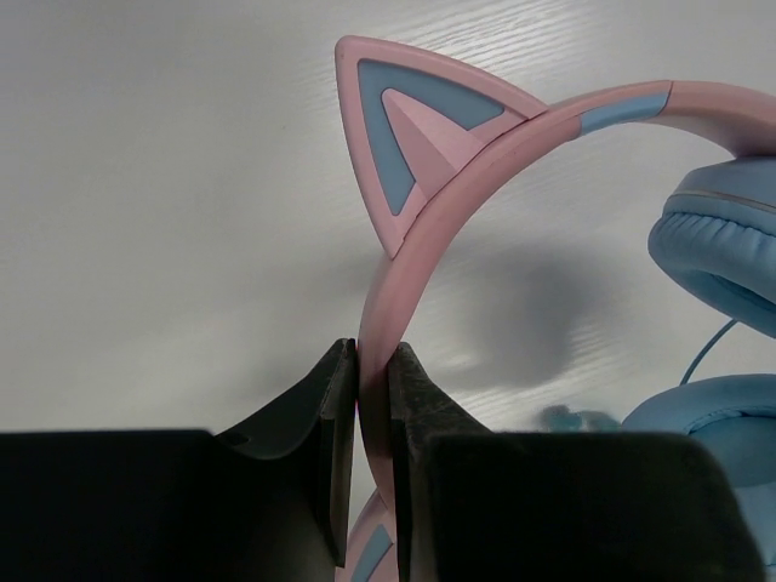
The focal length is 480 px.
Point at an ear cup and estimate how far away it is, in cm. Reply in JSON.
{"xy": [712, 241], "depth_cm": 13.6}
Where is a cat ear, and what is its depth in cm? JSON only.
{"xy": [421, 112], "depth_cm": 11.9}
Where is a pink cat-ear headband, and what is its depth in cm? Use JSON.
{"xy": [440, 132], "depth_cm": 12.0}
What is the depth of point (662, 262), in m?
0.156
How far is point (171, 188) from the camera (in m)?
0.236
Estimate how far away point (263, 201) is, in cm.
24.2
